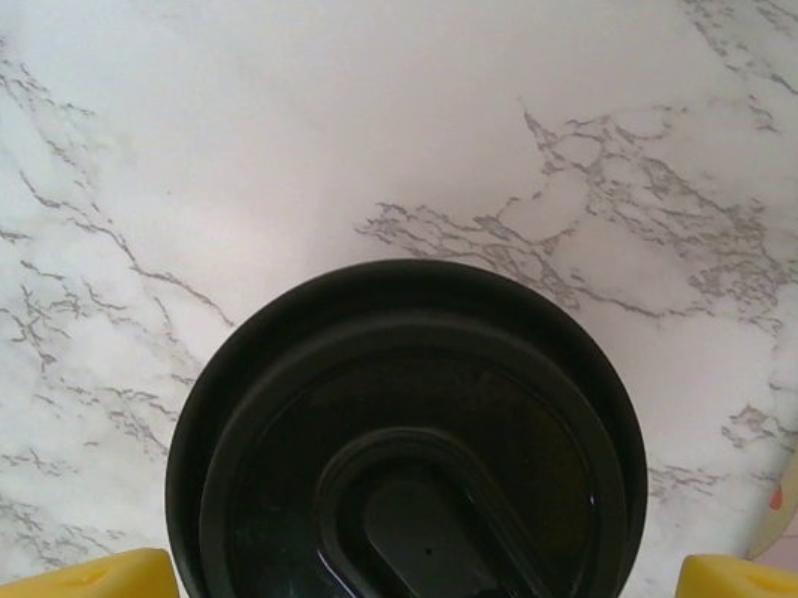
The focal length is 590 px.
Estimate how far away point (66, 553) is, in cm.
18.7
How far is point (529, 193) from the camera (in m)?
0.167
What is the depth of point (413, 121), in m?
0.170
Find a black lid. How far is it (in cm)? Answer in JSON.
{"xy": [408, 467], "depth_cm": 10.0}
